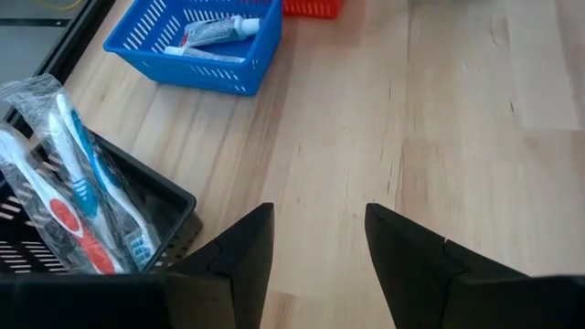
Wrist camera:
With the toothbrush at x=104, y=261 as reference, pick right or left: where is the white cap at x=250, y=24 in the image?
[a] right [b] left
=> a
The white cap at x=250, y=24 stays put while the toothbrush at x=104, y=261 is moved to it. Is that move closer to the camera or farther from the camera?
[a] closer [b] farther
=> b
Which is it in the photo: is the white cap at x=250, y=24 up or down from the black basket at x=27, y=257?
[a] down [b] up
=> b
in the photo, does the white cap at x=250, y=24 have to go down or up to get to the toothbrush at x=104, y=261?
[a] down [b] up
=> a
If the black basket at x=27, y=257 stays put, which way does the white cap at x=250, y=24 go to reach it, right or left?
[a] right [b] left
=> b
